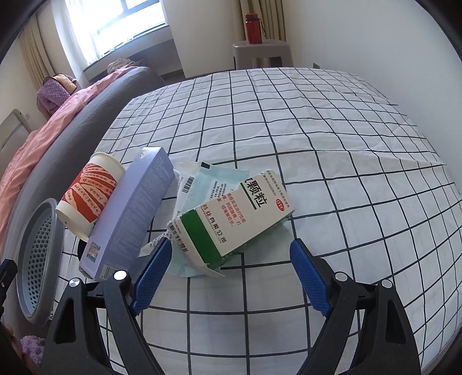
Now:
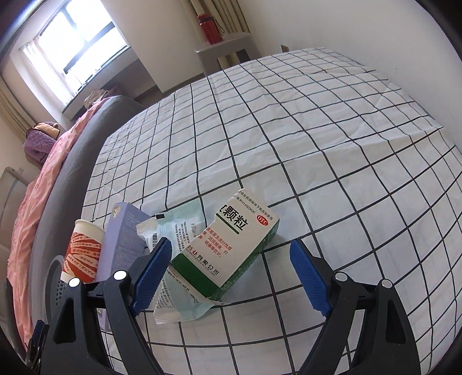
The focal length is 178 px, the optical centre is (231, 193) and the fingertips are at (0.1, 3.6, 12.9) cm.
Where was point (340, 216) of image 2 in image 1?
[359, 204]
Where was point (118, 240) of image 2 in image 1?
[140, 181]
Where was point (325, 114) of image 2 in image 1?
[351, 126]
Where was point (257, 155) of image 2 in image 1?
[294, 140]
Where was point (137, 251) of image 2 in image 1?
[154, 199]
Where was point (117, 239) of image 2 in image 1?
[139, 179]
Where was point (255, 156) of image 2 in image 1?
[292, 140]
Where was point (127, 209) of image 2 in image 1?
[159, 153]
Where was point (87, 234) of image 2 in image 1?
[105, 168]
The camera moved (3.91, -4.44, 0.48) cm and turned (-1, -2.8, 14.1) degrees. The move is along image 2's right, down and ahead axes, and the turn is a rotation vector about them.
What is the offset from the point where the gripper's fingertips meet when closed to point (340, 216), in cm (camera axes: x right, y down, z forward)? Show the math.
Match in image 1: (359, 204)
Lens distortion: too large to triangulate
Depth ≈ 13.4 cm
Right of the camera ≈ 9.6 cm
Down from the camera ≈ 2.0 cm
Offset = (right, down, depth) − fingertips = (9.6, 2.0, 13.4) − (0.1, 3.6, 12.9) = (9.5, -1.6, 0.5) cm
If I closed now, would that point be between the fingertips? no
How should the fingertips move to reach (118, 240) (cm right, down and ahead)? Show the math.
Match in image 1: (140, 181)
Lens distortion: too large to triangulate
Depth ≈ 15.3 cm
Right of the camera ≈ -11.8 cm
Down from the camera ≈ 4.9 cm
Offset = (right, down, depth) − fingertips = (-11.8, 4.9, 15.3) − (0.1, 3.6, 12.9) = (-11.9, 1.3, 2.4) cm
If I closed now, would that point be between the fingertips? no
